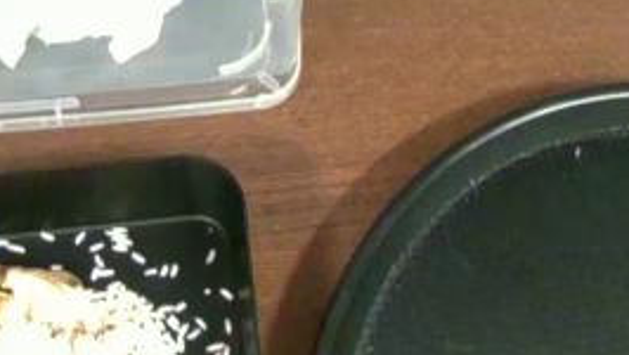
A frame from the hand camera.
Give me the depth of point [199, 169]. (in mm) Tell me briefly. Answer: About 335 mm.
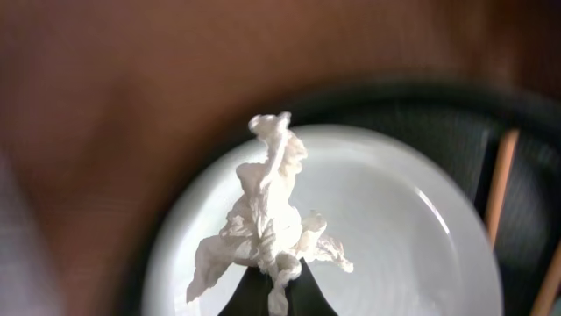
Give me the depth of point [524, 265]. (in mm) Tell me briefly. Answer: About 173 mm.
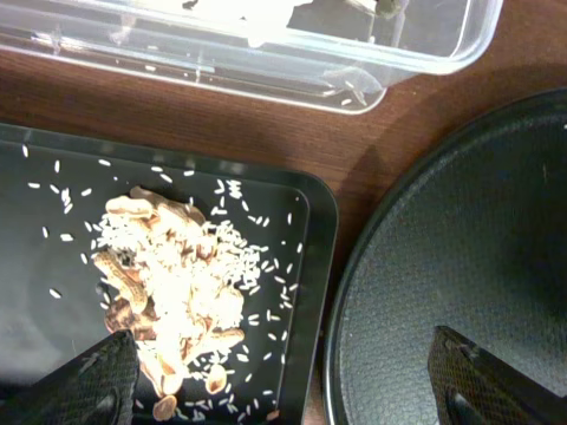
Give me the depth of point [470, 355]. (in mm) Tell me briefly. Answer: About 76 mm.
